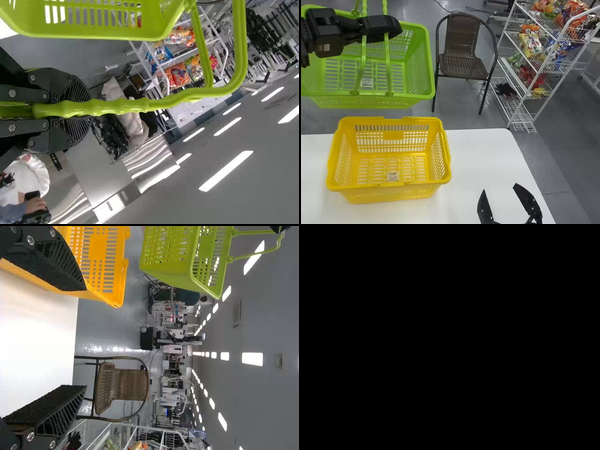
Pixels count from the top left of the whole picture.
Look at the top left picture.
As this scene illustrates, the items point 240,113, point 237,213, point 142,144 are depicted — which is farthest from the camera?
point 240,113

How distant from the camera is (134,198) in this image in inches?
143.77

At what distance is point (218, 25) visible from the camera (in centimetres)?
388.5

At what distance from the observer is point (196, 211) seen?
2745mm

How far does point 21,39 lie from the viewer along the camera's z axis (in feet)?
5.902

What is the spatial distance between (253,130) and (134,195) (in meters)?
3.304

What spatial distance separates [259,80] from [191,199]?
235.9 cm

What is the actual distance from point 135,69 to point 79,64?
1401mm

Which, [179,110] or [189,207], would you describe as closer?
[179,110]

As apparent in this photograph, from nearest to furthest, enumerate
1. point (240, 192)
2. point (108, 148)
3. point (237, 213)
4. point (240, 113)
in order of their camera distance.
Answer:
point (237, 213)
point (240, 192)
point (108, 148)
point (240, 113)

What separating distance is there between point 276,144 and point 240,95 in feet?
23.766

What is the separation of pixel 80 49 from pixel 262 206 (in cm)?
295.8

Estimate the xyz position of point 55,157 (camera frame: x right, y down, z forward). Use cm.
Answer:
(-175.0, 88.9, 341.9)

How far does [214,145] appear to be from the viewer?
520.6cm

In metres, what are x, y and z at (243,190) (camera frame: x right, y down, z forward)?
(1.338, 1.141, 2.588)

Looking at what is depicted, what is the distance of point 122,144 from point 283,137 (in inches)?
117.01

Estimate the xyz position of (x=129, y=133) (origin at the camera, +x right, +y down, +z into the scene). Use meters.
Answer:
(-0.386, 0.446, 3.555)

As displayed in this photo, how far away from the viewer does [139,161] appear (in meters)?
3.836

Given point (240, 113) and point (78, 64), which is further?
point (240, 113)

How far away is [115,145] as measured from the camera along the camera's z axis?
3.236 meters

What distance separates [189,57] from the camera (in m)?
1.782

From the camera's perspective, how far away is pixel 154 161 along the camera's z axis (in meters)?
3.935
